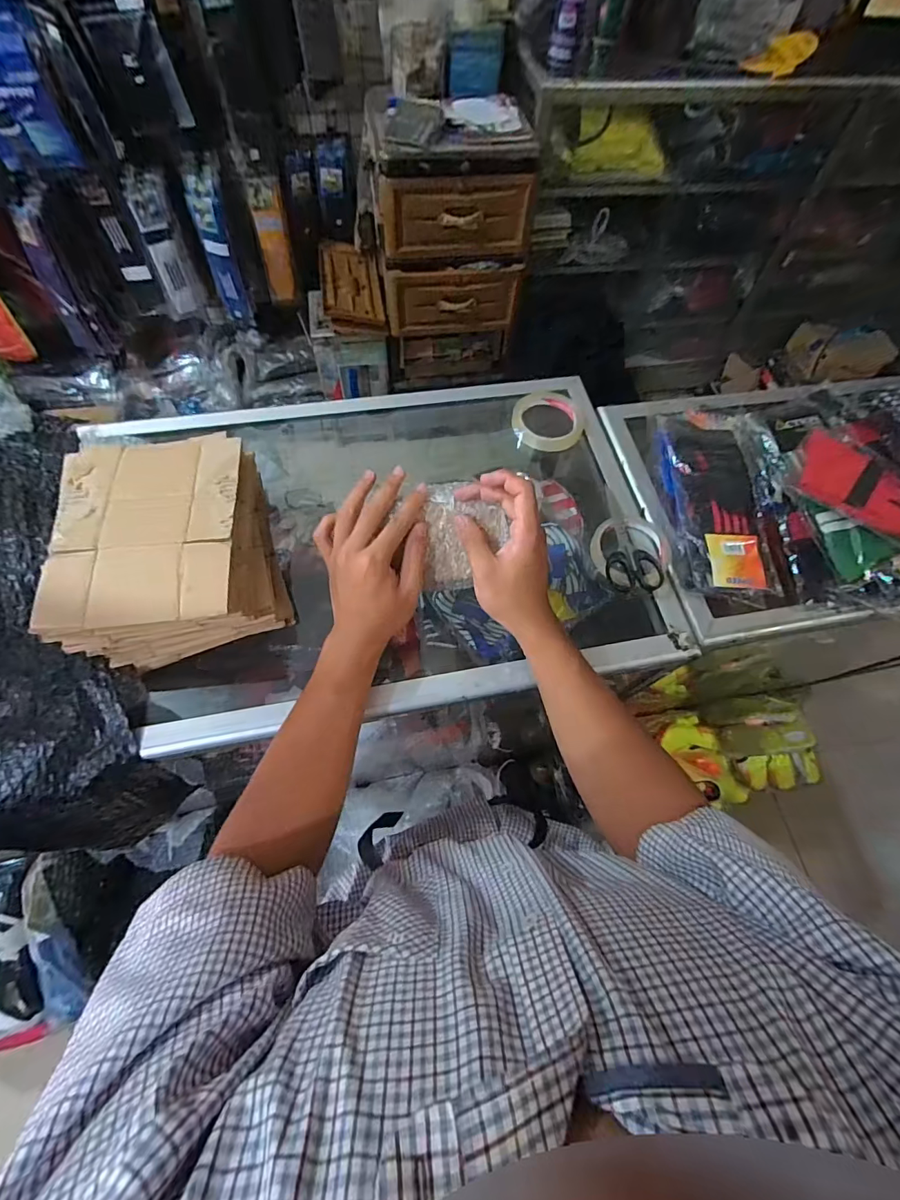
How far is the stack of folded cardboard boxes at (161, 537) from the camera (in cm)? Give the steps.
Edge pixels: (31, 611), (294, 611)
Real span ≈ 26.9 cm
Span in pixels = 294 − 31 = 263 px
Focal length ≈ 470 px
Distance = focal length × real span / span in pixels = 470 × 26.9 / 263 = 48.1 cm
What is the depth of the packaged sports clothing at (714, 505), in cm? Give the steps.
Edge pixels: (684, 414), (734, 594)
Real span ≈ 23.9 cm
Span in pixels = √((734 − 684)² + (594 − 414)²) = 187 px
Distance = focal length × real span / span in pixels = 470 × 23.9 / 187 = 60.1 cm
